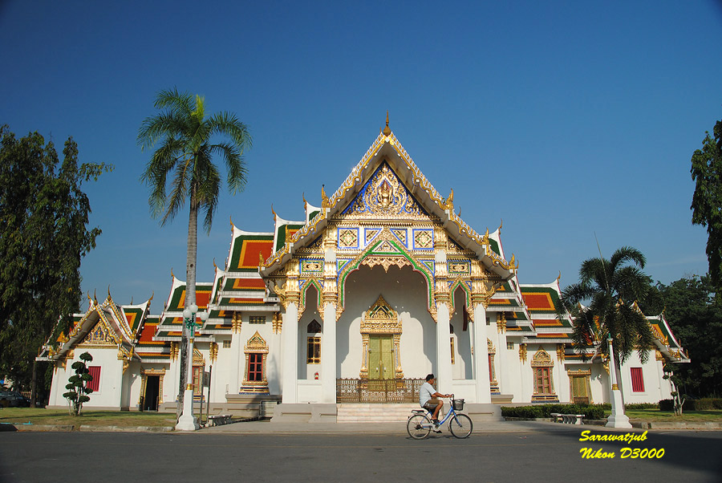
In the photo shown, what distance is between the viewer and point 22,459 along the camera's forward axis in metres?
7.28

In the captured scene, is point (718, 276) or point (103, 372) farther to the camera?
point (103, 372)

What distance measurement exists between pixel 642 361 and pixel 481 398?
776 cm

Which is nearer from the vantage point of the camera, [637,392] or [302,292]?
[302,292]

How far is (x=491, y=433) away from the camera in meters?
12.4

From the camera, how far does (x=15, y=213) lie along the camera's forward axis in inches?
677

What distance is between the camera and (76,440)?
10.1 meters

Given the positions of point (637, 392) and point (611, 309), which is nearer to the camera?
point (611, 309)

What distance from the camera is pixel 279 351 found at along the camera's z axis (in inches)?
872

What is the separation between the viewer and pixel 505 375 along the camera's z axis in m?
23.3

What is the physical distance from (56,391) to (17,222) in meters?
12.7

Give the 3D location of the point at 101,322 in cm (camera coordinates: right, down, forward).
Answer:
(-1238, 388, 2669)

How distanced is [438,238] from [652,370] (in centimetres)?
1709

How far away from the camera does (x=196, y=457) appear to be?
7.77 meters

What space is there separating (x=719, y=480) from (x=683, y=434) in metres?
6.47

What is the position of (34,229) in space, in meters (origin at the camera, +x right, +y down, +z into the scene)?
(-9.74, -0.37, 16.67)

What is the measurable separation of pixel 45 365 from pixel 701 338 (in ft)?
139

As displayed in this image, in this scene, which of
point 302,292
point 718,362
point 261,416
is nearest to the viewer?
point 302,292

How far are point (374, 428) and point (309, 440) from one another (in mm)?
3678

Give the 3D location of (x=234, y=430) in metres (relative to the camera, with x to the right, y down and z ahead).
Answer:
(-3.00, 4.48, 13.27)

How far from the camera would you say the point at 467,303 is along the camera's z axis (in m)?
17.6

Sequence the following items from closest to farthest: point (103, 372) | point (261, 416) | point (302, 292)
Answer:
point (302, 292), point (261, 416), point (103, 372)

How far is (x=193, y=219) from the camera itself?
1719 centimetres
